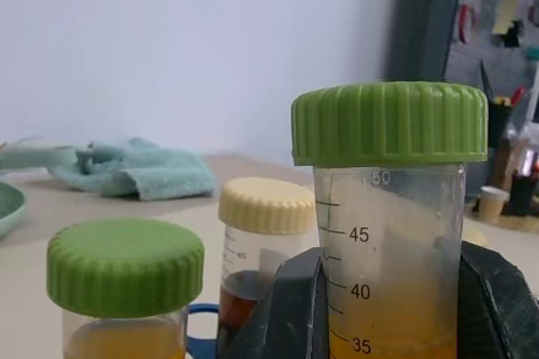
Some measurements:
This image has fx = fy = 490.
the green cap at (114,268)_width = 3.4 centimeters
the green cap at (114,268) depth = 10.5 centimeters
